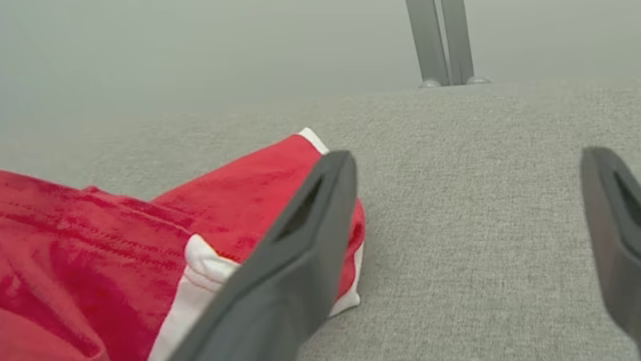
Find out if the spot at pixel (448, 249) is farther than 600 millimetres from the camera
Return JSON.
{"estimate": false}
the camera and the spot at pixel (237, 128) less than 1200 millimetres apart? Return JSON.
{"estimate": true}
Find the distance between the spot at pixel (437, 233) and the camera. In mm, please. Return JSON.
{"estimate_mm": 299}
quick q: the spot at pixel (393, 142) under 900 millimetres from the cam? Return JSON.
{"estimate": true}
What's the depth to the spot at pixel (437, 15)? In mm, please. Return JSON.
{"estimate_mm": 727}
